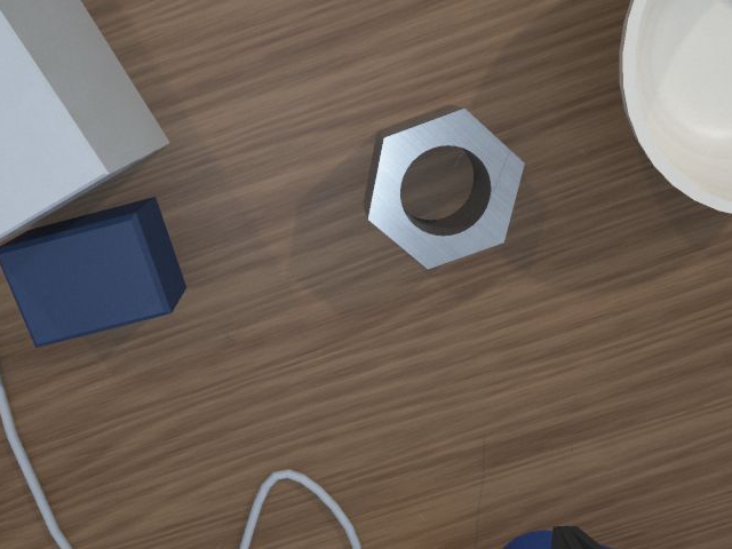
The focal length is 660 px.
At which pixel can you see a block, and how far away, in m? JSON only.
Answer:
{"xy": [93, 272], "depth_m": 0.174}

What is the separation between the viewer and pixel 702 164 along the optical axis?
0.19 meters

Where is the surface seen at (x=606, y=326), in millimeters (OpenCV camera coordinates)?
(78, 17, 218)

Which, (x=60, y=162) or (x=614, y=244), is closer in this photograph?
(x=60, y=162)

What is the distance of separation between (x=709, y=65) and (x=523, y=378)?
4.23 inches

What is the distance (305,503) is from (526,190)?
129 mm

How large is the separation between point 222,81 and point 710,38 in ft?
0.45

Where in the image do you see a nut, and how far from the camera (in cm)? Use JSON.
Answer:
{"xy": [475, 213], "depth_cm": 18.9}

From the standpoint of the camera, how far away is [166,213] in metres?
0.20

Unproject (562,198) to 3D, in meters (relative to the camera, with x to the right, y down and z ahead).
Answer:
(0.059, -0.023, 0.204)

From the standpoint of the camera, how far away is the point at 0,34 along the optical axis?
0.12m

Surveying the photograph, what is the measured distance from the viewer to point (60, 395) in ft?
0.69

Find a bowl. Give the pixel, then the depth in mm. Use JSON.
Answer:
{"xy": [727, 100], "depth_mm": 195}

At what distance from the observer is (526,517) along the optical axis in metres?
0.24

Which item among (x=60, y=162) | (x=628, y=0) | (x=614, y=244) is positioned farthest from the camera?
(x=614, y=244)

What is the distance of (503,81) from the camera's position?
0.19 m

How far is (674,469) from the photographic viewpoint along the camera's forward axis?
0.775 feet

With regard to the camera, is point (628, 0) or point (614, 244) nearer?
point (628, 0)

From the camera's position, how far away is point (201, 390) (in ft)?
0.70
